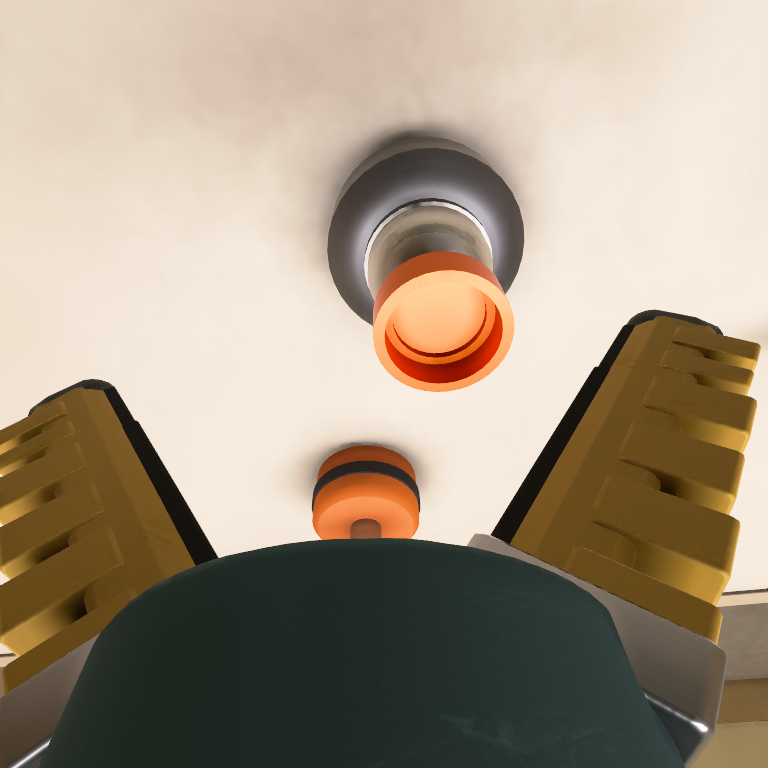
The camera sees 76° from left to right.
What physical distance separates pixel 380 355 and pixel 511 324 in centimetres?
5.9

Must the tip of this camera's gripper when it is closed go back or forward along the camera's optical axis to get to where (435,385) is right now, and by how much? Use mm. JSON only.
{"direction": "forward", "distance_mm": 113}

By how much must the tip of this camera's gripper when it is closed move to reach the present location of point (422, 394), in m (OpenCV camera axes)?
(0.034, 0.005, 0.272)

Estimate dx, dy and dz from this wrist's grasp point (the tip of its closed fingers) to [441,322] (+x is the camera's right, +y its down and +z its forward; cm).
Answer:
(3.1, -3.3, 11.5)

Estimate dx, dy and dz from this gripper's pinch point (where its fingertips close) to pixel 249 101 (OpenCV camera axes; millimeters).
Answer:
(-70, -158, 148)

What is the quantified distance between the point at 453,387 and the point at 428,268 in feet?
0.198

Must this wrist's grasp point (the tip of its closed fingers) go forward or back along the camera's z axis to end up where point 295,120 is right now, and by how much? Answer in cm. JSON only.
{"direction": "forward", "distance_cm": 15.4}

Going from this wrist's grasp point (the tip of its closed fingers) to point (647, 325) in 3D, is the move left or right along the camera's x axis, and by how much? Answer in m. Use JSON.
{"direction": "right", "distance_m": 0.057}

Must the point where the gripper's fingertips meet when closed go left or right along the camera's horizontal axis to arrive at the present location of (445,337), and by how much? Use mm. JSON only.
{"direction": "right", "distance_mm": 34}

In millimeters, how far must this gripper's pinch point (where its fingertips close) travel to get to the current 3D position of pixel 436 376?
120

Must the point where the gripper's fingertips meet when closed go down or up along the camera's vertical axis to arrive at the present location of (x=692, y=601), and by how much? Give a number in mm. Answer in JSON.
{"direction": "down", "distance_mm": 20}

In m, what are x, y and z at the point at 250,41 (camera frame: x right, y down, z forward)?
(-0.068, -0.176, 0.250)

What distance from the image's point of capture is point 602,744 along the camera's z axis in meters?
0.037

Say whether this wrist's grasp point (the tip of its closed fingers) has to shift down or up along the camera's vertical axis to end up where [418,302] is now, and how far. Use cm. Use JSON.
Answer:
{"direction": "up", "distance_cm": 4.1}

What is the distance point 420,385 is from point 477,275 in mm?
59

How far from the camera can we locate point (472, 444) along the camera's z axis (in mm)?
425

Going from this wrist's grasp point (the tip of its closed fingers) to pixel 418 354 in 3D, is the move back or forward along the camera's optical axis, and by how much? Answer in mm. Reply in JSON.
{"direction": "forward", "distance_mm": 121}

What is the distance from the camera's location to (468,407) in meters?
0.400

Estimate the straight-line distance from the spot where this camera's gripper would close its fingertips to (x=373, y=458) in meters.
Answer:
0.297

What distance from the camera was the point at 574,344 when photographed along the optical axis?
1.197ft
